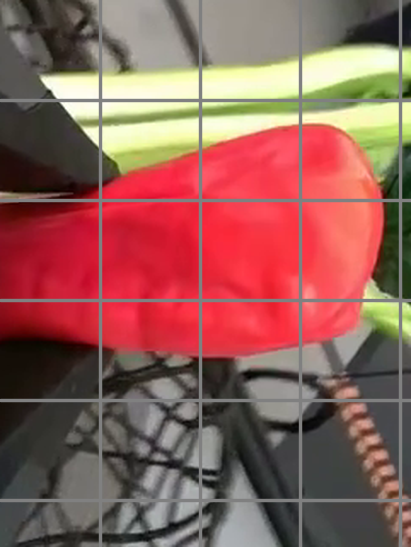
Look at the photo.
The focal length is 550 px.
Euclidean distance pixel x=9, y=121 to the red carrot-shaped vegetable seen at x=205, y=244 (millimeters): 34
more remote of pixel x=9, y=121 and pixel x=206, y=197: pixel x=206, y=197
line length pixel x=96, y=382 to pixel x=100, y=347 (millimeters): 6
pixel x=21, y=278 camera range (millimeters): 91
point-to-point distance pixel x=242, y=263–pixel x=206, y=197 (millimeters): 11
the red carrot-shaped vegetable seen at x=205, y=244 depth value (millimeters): 84
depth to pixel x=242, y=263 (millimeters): 84
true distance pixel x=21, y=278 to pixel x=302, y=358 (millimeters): 1723
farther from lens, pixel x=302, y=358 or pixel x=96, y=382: pixel x=302, y=358
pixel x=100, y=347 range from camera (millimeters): 95
